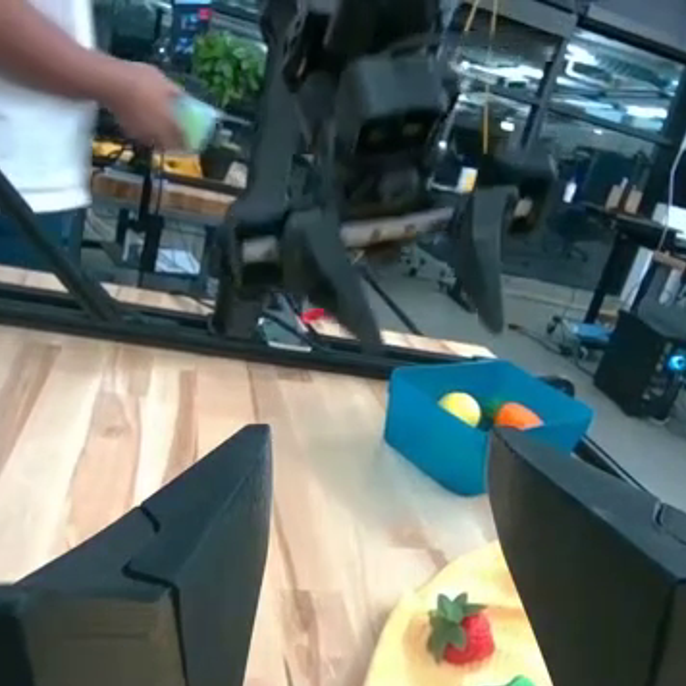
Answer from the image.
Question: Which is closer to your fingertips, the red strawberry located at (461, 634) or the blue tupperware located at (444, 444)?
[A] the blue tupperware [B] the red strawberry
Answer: B

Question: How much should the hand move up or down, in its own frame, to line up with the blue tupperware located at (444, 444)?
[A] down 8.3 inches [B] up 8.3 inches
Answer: A

